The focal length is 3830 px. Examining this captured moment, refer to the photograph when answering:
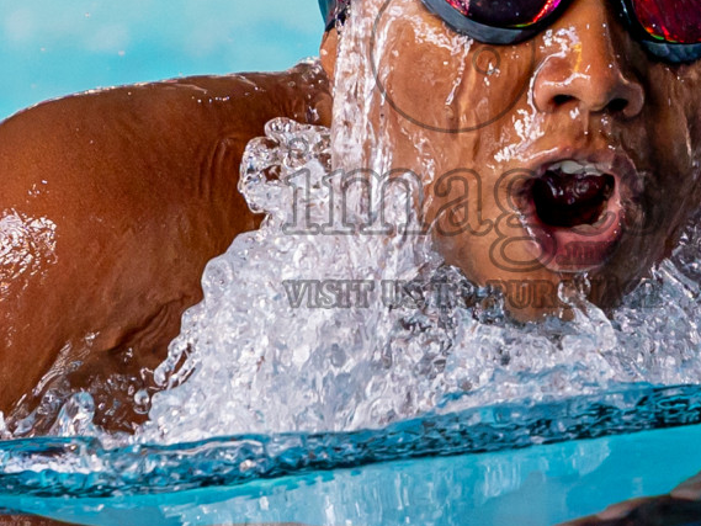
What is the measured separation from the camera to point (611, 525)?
8.71 feet

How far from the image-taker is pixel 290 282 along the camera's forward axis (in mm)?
3900

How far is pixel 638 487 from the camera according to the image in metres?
2.76

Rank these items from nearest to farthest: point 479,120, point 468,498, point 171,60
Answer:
point 468,498
point 479,120
point 171,60

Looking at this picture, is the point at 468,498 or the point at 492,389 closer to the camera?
the point at 468,498

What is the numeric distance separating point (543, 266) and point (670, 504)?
0.95m

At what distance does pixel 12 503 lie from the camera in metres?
2.82

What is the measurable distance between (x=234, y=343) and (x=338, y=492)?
3.44 ft

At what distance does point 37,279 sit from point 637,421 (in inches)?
32.6

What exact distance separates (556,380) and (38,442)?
31.4 inches

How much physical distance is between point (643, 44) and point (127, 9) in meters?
6.45

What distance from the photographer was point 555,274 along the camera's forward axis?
3684mm

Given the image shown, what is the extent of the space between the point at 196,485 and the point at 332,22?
4.14 ft

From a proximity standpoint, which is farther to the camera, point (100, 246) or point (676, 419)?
point (100, 246)

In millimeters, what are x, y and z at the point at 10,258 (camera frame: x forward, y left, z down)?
(3645, 322, -5)

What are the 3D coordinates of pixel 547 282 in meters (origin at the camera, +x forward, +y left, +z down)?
(3.74, -0.19, 0.02)

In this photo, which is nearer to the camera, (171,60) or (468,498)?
(468,498)

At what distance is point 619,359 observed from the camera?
3912 mm

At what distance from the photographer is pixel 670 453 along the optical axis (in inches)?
113

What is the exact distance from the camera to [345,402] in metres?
3.89

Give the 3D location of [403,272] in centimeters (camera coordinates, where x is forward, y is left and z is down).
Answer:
(390, -5, 1)

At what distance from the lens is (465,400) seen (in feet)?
12.4

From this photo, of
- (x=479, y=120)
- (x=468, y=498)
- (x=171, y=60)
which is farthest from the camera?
(x=171, y=60)
